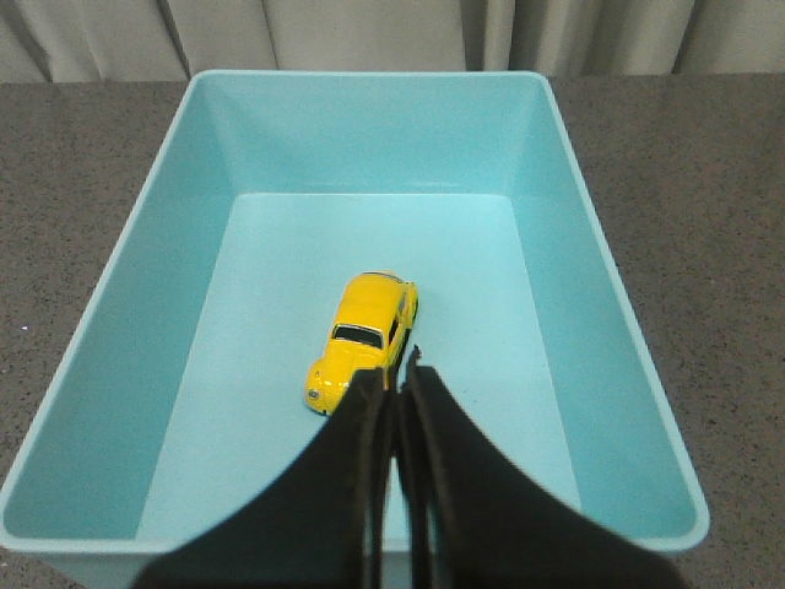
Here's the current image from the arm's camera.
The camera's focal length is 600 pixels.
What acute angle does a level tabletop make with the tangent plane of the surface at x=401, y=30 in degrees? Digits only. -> 86
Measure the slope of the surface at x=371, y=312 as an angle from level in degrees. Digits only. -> 3
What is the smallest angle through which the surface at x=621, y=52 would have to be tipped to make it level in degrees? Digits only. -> 90
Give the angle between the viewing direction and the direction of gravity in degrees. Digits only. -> 42
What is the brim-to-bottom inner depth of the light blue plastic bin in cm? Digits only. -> 10.2
